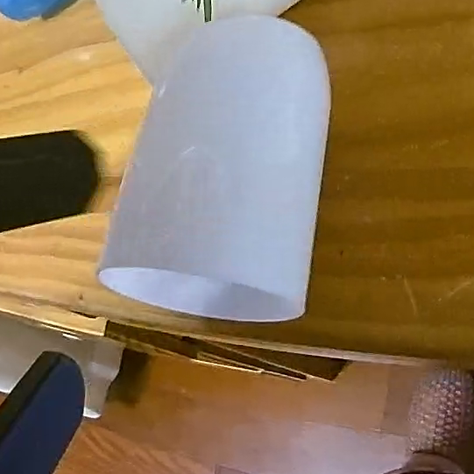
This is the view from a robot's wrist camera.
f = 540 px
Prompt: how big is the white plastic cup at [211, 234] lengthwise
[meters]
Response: 0.097 m or so.

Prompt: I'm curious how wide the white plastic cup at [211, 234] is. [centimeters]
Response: Probably around 5.3 cm.

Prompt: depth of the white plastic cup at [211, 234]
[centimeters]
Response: About 13.0 cm.

